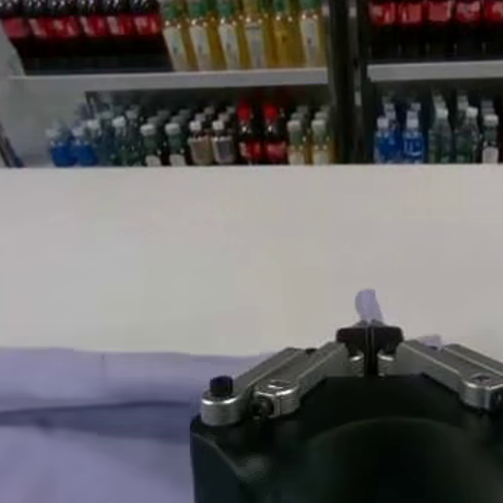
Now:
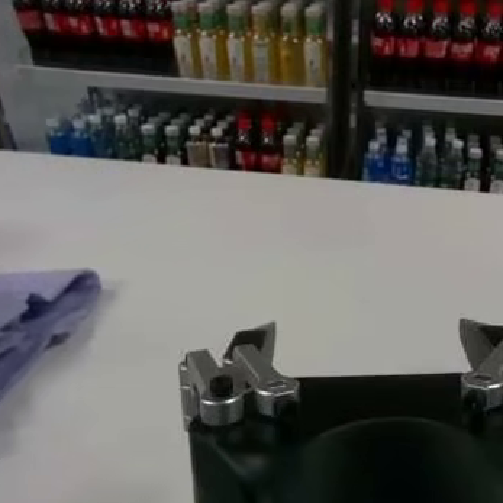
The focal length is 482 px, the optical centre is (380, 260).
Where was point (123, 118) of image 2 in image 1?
[122, 120]
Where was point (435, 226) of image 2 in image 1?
[462, 209]
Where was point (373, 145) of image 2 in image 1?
[382, 123]
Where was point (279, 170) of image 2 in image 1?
[285, 159]
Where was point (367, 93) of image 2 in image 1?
[370, 68]
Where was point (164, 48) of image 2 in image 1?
[154, 42]
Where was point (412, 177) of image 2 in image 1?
[425, 153]
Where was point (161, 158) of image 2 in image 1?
[165, 159]
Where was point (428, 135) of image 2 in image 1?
[439, 106]
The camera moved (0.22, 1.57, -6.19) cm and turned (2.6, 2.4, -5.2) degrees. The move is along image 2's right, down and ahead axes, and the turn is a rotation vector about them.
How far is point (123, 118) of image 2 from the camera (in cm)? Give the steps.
In image 1: (122, 120)
Lens distortion: small
Corrected for the turn = (122, 120) rotated by (-2.6, -2.4, 5.2) degrees = (112, 117)
Disparity in x = 112 - 123 = -11 px
Pixels from centre = 112 - 380 = -268 px
Depth = (focal length × move right - pixels from centre × move ahead) / disparity = (482 × 0.22 - (-268) × (-6.19)) / (-11) = (106.04 - 1658.92) / (-11) = -1552.88 / (-11) = 141.2 cm
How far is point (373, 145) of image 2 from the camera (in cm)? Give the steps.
In image 1: (382, 123)
Lens distortion: small
Corrected for the turn = (382, 123) rotated by (-2.6, -2.4, 5.2) degrees = (373, 146)
Disparity in y = 146 - 145 = 1 px, too small to triangulate
Depth ≈ 143.8 cm
